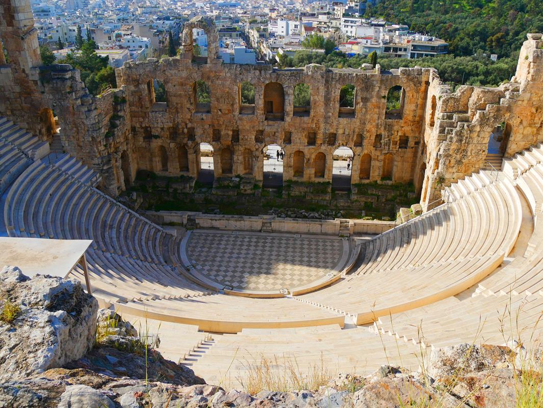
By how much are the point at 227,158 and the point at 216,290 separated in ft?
33.5

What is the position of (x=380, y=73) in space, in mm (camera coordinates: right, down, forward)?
(5605, -6708, 23266)

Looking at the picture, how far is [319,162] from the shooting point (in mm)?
26469

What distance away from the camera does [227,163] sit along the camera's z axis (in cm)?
2680

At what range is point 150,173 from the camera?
26219 mm

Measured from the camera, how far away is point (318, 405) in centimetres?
520

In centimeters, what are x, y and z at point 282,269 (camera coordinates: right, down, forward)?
(49, 292, 2030)

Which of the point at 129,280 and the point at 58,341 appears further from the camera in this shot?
the point at 129,280

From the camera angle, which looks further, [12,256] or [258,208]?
[258,208]

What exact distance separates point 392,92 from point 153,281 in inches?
1625

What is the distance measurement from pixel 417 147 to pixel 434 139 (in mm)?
3274

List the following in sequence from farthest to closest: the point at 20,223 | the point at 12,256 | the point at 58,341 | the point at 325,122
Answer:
the point at 325,122, the point at 20,223, the point at 12,256, the point at 58,341

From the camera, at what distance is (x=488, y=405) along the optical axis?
5105 mm

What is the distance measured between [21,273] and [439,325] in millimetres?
9758

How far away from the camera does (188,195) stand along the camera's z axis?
25.3 meters

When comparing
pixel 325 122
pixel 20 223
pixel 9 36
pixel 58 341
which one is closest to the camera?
pixel 58 341

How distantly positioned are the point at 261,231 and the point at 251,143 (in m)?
5.25

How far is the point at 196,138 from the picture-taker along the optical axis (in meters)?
25.4

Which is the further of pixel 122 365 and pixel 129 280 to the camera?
pixel 129 280

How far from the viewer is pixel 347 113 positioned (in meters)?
25.0

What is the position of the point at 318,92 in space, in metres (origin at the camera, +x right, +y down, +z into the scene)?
(2.48, -5.88, 23.72)

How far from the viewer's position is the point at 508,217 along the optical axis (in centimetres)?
1694

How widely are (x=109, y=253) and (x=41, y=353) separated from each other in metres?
12.4
